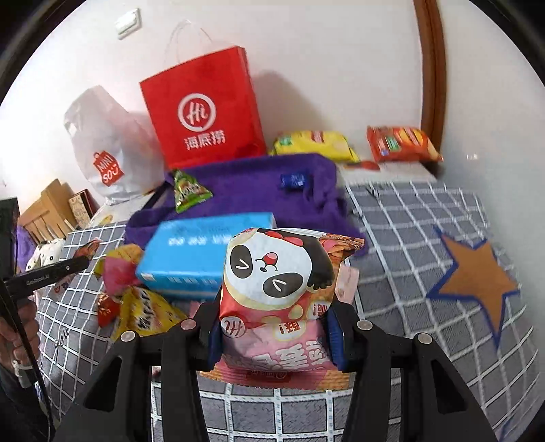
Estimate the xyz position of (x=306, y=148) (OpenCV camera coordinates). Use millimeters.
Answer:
(62, -173, 411)

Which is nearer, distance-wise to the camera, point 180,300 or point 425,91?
point 180,300

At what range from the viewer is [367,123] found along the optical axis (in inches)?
18.62

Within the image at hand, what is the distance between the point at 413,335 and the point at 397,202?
21.6cm

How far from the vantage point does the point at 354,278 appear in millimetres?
212

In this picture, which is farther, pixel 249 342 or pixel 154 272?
pixel 154 272

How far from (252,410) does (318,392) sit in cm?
5.8

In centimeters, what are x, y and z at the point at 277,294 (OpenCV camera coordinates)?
(0.0, 2.5, 8.1)

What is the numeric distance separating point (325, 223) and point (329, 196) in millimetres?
47

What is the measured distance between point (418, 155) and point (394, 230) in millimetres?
288

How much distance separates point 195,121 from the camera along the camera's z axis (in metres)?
0.368

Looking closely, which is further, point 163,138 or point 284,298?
point 163,138

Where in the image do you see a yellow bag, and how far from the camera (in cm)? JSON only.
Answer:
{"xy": [146, 312], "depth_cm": 15.9}

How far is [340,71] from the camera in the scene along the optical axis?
1.275ft

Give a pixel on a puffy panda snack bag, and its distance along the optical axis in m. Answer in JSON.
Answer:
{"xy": [277, 289], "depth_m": 0.082}

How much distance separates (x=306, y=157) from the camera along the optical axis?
0.389 meters

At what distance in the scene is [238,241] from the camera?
0.095m

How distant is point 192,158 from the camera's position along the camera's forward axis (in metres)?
0.428

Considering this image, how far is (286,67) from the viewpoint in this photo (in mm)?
392
